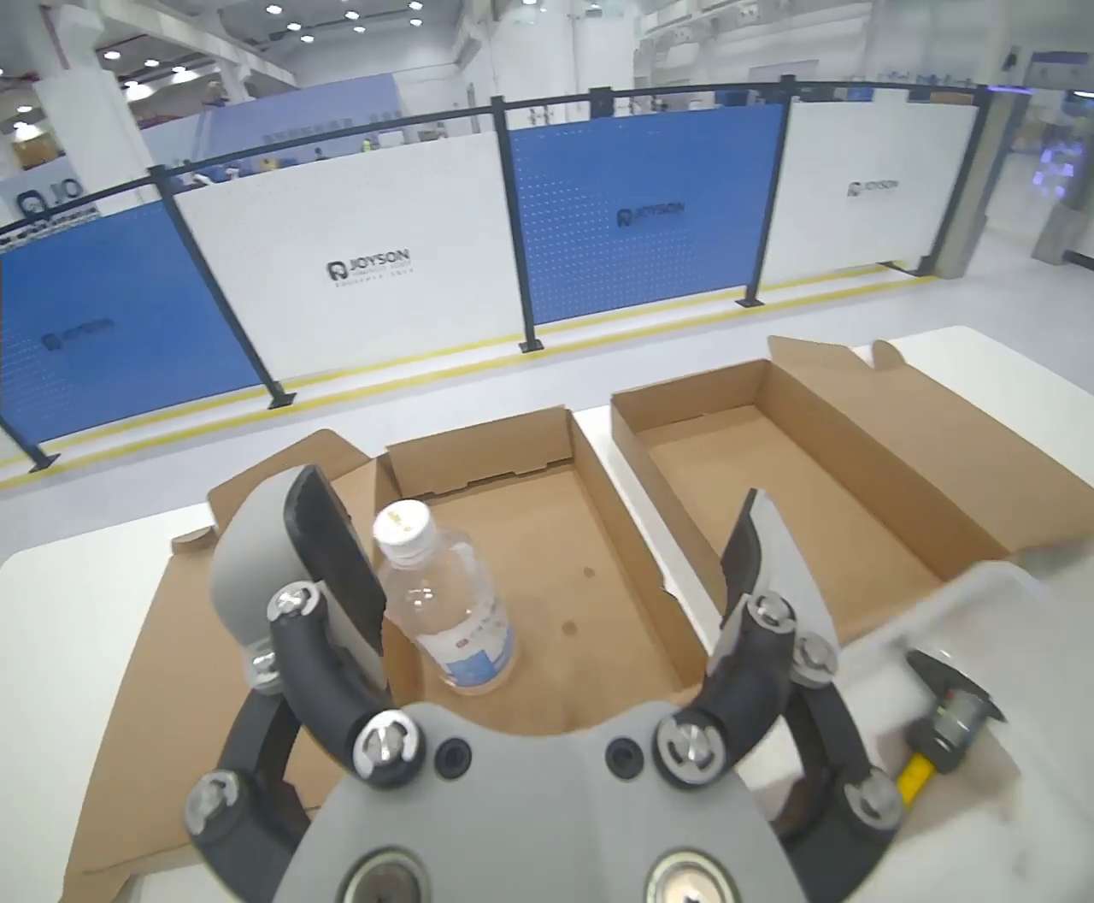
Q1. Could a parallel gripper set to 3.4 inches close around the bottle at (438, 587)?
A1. yep

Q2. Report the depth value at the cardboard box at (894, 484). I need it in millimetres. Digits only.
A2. 372

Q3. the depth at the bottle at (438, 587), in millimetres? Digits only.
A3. 227

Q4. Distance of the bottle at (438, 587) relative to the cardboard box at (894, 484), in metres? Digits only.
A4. 0.420

